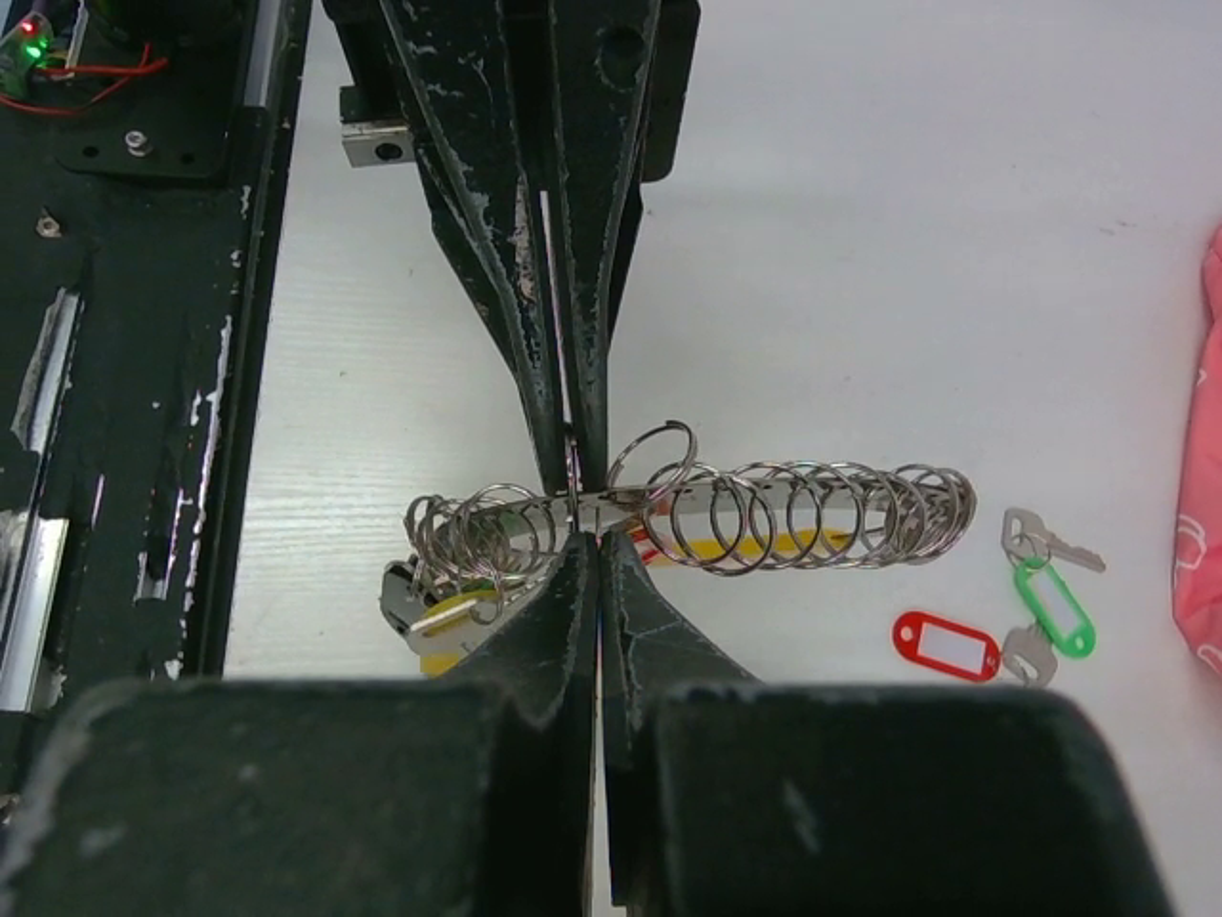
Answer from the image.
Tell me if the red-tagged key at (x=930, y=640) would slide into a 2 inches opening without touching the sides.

yes

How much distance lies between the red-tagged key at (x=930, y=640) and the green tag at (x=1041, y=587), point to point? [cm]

I get 6.3 centimetres.

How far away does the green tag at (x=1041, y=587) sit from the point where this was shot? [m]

0.335 metres or so.

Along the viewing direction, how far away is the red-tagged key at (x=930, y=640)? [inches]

Somewhere near 12.5 inches.

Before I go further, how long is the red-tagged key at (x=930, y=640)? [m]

0.048 metres end to end.

